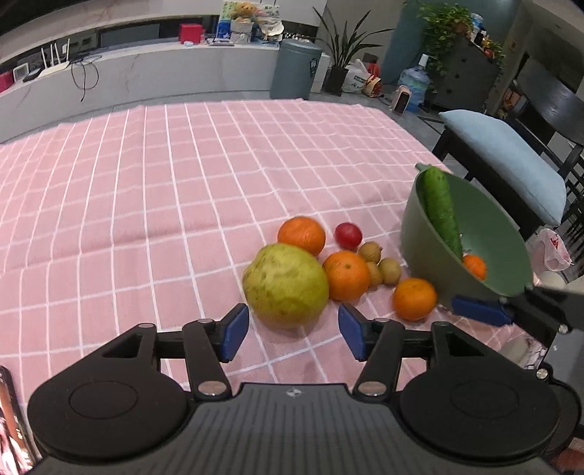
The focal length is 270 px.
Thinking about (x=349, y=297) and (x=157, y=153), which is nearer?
(x=349, y=297)

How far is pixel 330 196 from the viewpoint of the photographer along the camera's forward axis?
349mm

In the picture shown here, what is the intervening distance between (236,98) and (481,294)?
1.611 meters

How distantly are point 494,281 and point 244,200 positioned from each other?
34.6 cm

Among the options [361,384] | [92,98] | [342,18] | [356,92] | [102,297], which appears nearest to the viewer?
[361,384]

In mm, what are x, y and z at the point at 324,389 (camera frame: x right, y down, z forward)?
(7, 36, 60)

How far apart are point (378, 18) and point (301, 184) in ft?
7.529

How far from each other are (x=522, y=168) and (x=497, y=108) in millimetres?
4395

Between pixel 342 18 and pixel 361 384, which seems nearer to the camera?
pixel 361 384

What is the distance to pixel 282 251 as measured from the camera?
0.202 metres

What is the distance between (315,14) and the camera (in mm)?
1447

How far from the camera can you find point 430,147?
1.685m

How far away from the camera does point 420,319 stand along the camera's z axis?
0.806 ft

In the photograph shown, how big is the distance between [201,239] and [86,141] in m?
0.301

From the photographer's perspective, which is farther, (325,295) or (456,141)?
(456,141)

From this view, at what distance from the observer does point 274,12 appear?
1.311 metres

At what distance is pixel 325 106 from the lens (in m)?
0.565

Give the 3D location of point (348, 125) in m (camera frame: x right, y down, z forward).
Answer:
(0.113, -0.247, 0.521)

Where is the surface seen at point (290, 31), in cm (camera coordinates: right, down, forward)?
(-3.0, -152.7, 151.2)

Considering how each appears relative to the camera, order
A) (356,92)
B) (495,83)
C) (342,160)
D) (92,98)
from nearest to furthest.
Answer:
(342,160) < (92,98) < (356,92) < (495,83)

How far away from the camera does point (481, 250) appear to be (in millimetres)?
332

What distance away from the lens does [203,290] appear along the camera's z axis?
8.88 inches

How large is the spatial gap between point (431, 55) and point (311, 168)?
8.580ft
